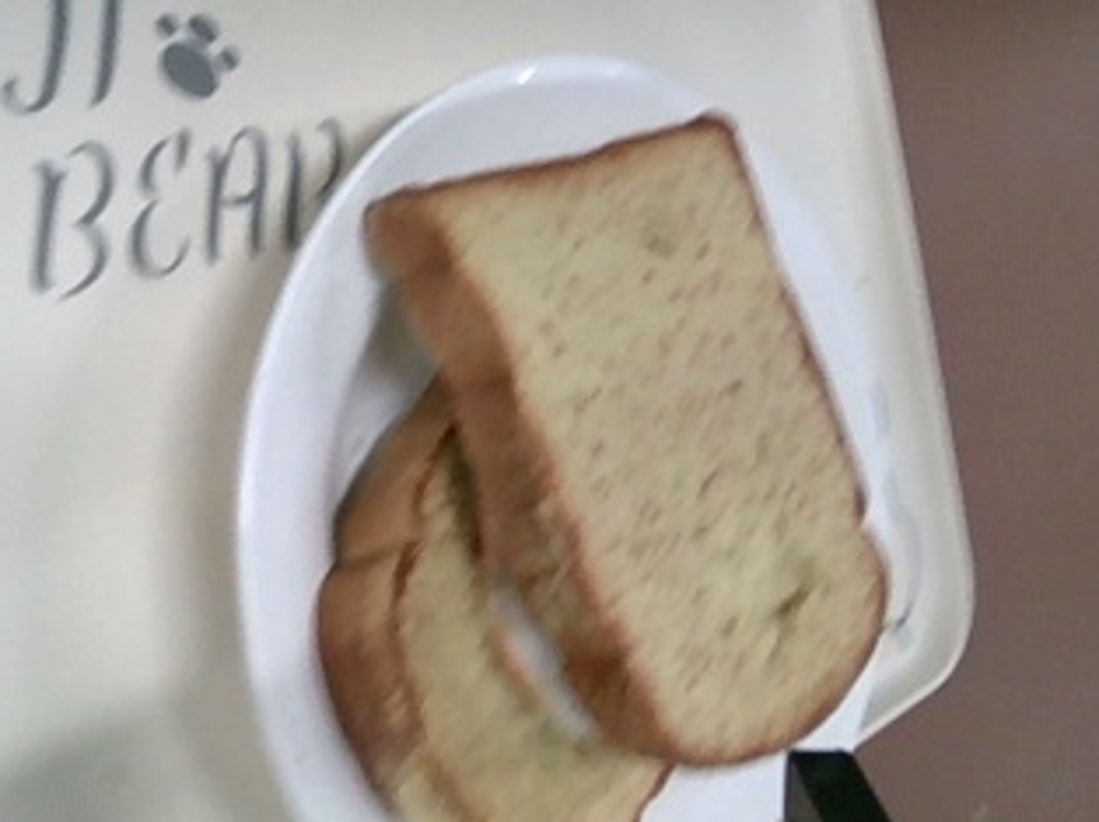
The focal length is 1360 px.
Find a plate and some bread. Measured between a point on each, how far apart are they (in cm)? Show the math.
Plate: pixel (341, 365), depth ~ 29.4 cm
Bread: pixel (596, 302), depth ~ 29.9 cm
Offset in the image plane ~ 5.7 cm
Depth offset = 29.9 - 29.4 = 0.5 cm
Distance = sqrt(offset in the image plane**2 + depth offset**2) = sqrt(5.7**2 + 0.5**2) = 5.7 cm
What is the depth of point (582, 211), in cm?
30.6
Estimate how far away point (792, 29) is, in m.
0.47
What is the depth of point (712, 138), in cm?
34.2
